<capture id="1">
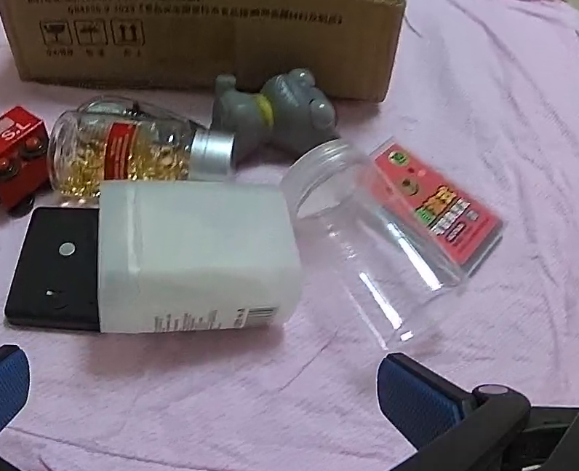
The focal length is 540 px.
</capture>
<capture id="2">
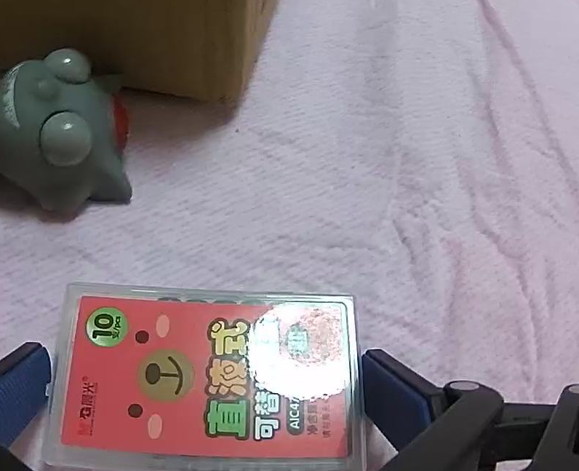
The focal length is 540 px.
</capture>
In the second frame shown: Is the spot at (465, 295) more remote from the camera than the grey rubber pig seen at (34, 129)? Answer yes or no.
Yes
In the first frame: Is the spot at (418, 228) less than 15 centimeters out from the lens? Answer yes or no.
No
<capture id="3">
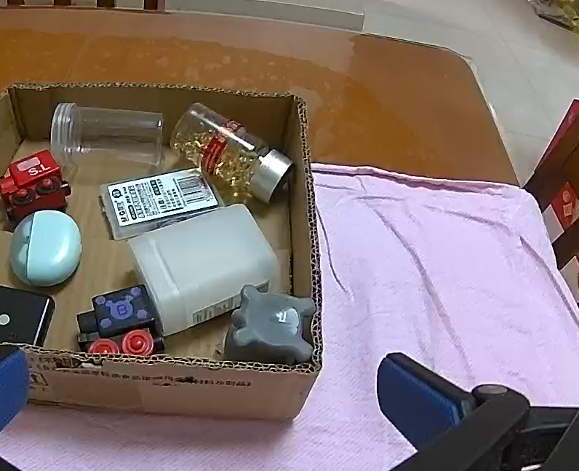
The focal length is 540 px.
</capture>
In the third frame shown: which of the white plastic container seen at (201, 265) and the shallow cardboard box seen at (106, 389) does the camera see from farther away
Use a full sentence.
Checking the white plastic container seen at (201, 265) against the shallow cardboard box seen at (106, 389), the farther from the camera turns out to be the white plastic container.
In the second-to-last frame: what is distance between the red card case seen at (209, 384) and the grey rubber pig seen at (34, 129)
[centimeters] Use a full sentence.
The Euclidean distance from the red card case seen at (209, 384) to the grey rubber pig seen at (34, 129) measures 8.8 centimeters.
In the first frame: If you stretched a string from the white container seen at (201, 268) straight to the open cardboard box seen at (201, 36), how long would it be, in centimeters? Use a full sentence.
The white container seen at (201, 268) and the open cardboard box seen at (201, 36) are 16.0 centimeters apart.
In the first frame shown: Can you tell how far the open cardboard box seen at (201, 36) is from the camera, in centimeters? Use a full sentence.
Seen from the camera, the open cardboard box seen at (201, 36) lies at a depth of 29.8 centimeters.
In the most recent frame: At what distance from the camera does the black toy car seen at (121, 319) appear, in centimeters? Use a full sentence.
The range from the camera to the black toy car seen at (121, 319) is 31.1 centimeters.
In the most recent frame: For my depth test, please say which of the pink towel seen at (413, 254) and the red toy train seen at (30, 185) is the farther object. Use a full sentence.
Checking the pink towel seen at (413, 254) against the red toy train seen at (30, 185), the farther from the camera turns out to be the pink towel.
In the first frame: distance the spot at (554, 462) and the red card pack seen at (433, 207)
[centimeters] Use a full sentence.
The actual distance between the spot at (554, 462) and the red card pack seen at (433, 207) is close to 22.4 centimeters.
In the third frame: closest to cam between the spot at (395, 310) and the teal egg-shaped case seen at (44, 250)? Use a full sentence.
Looking at the spot at (395, 310) and the teal egg-shaped case seen at (44, 250), the camera sits closer to the teal egg-shaped case seen at (44, 250).
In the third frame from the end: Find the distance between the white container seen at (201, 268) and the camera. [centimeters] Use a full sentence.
From the lens, the white container seen at (201, 268) is about 20.5 centimeters away.
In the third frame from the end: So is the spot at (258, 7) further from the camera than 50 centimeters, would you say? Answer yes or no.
No
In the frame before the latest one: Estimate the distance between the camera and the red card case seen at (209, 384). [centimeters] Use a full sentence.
In camera coordinates, the red card case seen at (209, 384) has a depth of 12.7 centimeters.
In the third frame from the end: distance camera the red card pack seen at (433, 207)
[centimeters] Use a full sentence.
The camera sees the red card pack seen at (433, 207) at a depth of 28.3 centimeters.
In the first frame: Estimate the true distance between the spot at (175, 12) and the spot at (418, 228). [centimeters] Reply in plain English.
Straight-line distance, the spot at (175, 12) to the spot at (418, 228): 17.9 centimeters.
